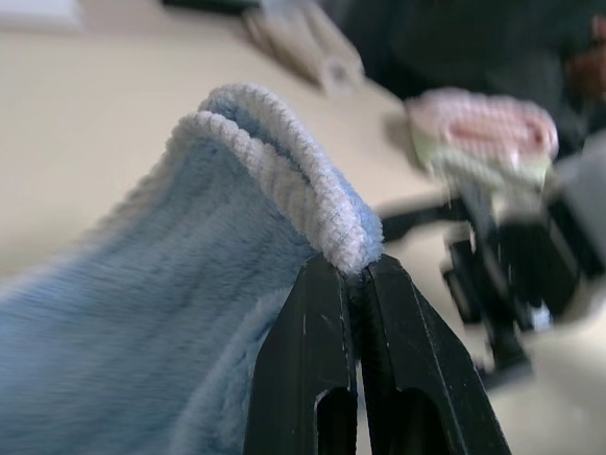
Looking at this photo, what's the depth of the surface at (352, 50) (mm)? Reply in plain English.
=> The surface at (352, 50) appears at a camera distance of 599 mm.
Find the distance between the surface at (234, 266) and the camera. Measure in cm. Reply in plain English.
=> Measured from the camera, the surface at (234, 266) is 12.3 cm away.
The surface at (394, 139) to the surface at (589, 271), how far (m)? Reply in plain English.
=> In the real scene, the surface at (394, 139) and the surface at (589, 271) are separated by 0.365 m, point to point.
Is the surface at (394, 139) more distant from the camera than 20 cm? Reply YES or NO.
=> YES.
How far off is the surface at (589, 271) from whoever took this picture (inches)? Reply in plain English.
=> In camera coordinates, the surface at (589, 271) has a depth of 6.5 in.
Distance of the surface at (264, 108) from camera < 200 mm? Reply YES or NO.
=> YES.
